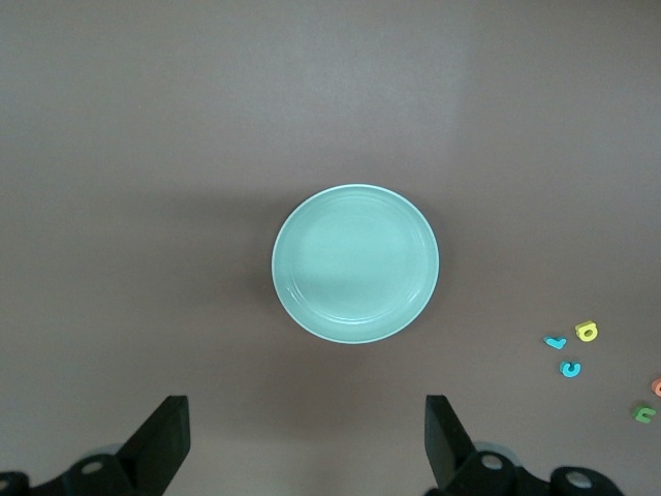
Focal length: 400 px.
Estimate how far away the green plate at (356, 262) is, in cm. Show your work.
True size: about 19.5 cm
Edge pixels: (296, 321), (413, 205)
Size in pixels = sqrt((413 - 296)^2 + (321 - 205)^2) = 165 px
Distance from the camera = focal length * true size / size in pixels = 400 * 19.5 / 165 = 47.3 cm
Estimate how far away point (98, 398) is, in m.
0.53
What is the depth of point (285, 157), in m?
0.46
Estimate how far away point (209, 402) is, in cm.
54.1
